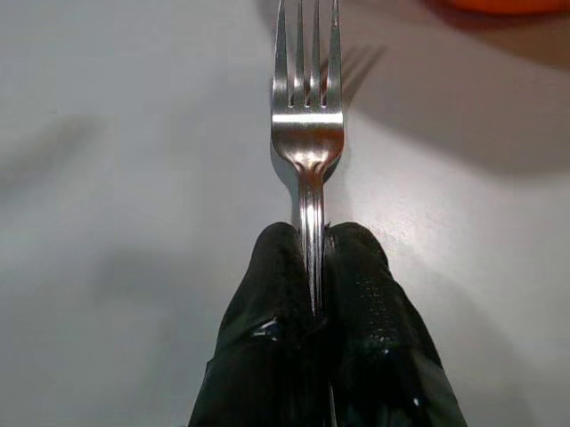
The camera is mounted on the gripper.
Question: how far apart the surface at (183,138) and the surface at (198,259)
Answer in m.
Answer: The surface at (183,138) and the surface at (198,259) sit about 0.046 m from each other.

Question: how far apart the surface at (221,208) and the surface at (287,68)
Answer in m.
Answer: The surface at (221,208) and the surface at (287,68) sit about 0.054 m from each other.

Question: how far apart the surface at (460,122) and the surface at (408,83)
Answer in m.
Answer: The surface at (460,122) and the surface at (408,83) sit about 0.024 m from each other.

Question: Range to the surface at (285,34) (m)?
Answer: The camera's distance to the surface at (285,34) comes out to 0.126 m.

